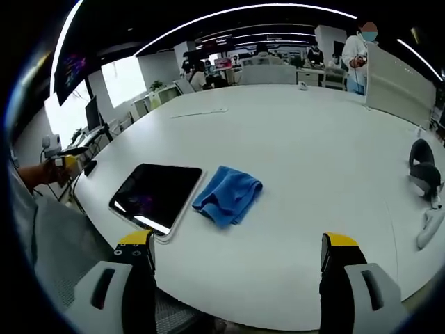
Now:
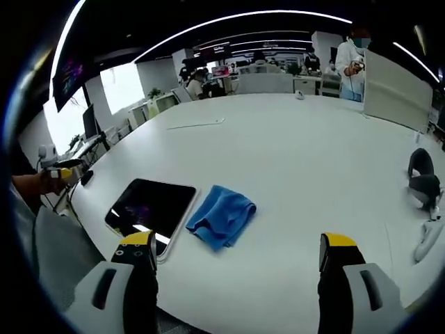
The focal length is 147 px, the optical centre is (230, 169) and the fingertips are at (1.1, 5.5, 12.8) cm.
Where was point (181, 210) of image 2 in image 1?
[187, 191]
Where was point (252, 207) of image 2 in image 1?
[258, 184]
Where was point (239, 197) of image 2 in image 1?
[245, 176]
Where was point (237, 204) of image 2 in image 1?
[243, 183]
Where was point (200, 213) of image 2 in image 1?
[207, 190]
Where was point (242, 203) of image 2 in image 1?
[248, 181]
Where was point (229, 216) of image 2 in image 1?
[236, 193]
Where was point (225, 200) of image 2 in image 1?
[231, 178]
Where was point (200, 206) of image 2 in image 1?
[207, 185]
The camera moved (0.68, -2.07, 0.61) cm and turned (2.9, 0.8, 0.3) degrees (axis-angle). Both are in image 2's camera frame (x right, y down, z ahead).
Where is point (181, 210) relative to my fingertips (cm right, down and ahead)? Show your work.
Match in image 1: (187, 191)
Lens distortion: too large to triangulate
Depth ≈ 24.3 cm
Right of the camera ≈ -8.6 cm
Down from the camera ≈ 7.3 cm
Offset = (right, down, depth) − fingertips = (-8.6, 7.3, 24.3) − (1.1, 5.5, 12.8) = (-9.7, 1.8, 11.5) cm
If I closed now, would that point be between the fingertips? no
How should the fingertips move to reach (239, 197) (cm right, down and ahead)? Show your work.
Match in image 1: (245, 176)
Lens distortion: small
Corrected for the turn = (245, 176) rotated by (-2.9, -0.8, -0.3) degrees = (243, 183)
Shift in y = 183 − 197 = -14 px
Pixels from centre = 183 − 169 = 14 px
Depth = (focal length × move down − pixels from centre × move ahead) / shift = (147 × (-2.07) − 14 × 0.61) / (-14) = (-304.29 − 8.54) / (-14) = -312.83 / (-14) = 22.3 cm
Right of the camera = (x − centre x) × depth / focal length = (239 − 230) × 22.3 / 147 = 1.4 cm
Down from the camera = (y − centre y) × depth / focal length = (197 − 169) × 22.3 / 147 = 4.2 cm
Offset = (right, down, depth) − fingertips = (1.4, 4.2, 22.3) − (1.1, 5.5, 12.8) = (0.3, -1.3, 9.5) cm
If I closed now, would that point be between the fingertips? no
